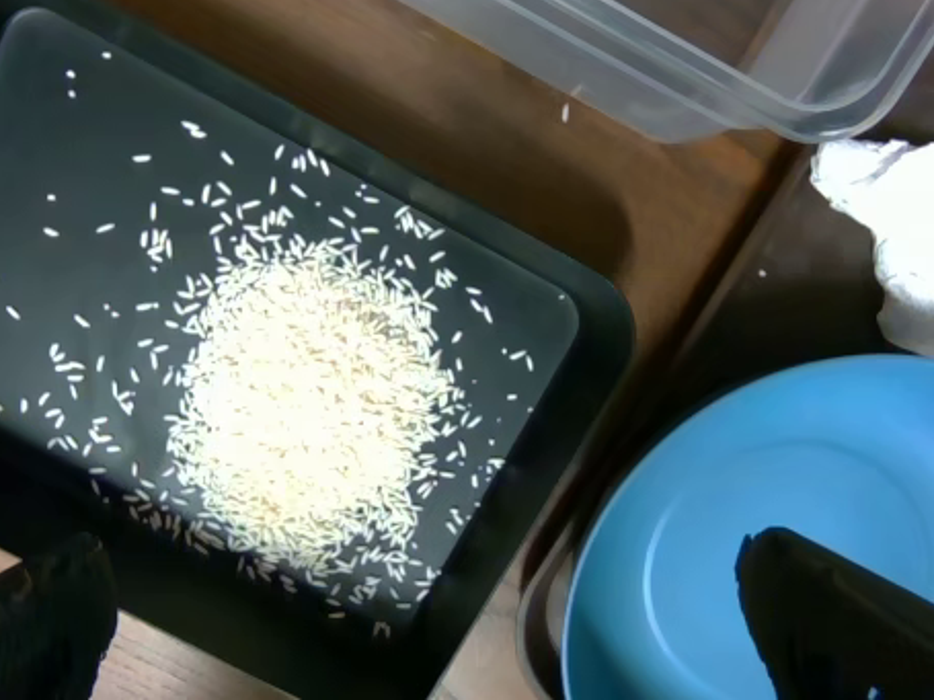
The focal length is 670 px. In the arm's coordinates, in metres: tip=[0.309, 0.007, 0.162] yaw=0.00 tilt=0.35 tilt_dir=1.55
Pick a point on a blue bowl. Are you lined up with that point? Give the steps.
Blue bowl: at (893, 454)
Where the gripper would land: (416, 370)
Gap right in the image ≈ 0.186 m
Gap up in the image ≈ -0.030 m
Image right, in the arm's axes = (cos(yaw), sin(yaw)) = (cos(0.00), sin(0.00)) = (1.000, 0.000)
Image up, in the arm's axes = (-sin(yaw), cos(yaw)) = (0.000, 1.000)
Move = gap right * image right + gap up * image up = 0.186 * (1.000, 0.000) + (-0.030) * (0.000, 1.000) = (0.186, -0.030) m
Target = tip + move = (0.309, 0.007) + (0.186, -0.030) = (0.495, -0.023) m
Length of the move = sqrt(0.186^2 + (-0.030)^2) = 0.188 m
Lined up (within 0.02 m)? 0.188 >= 0.02, so no
